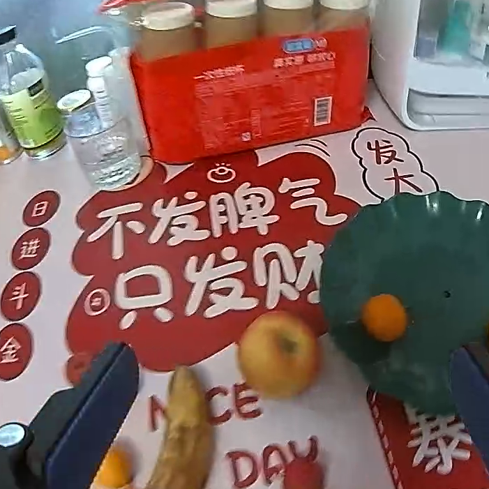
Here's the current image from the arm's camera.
> If y counts upward from the bottom of the image, does min(y of the spotted banana, y of the yellow-red apple) equal the y of the spotted banana?
yes
> If you stood in front of the camera looking at it, would the small tangerine near x=115, y=468 be on your left?
no
> Which edge should a side-to-side scan start from, right or left, if the yellow-red apple is meant to come after the small tangerine near x=115, y=468?
left
> Which way would a fan aimed from the spotted banana at the yellow-red apple push the air, left or right as seen by the camera?
right
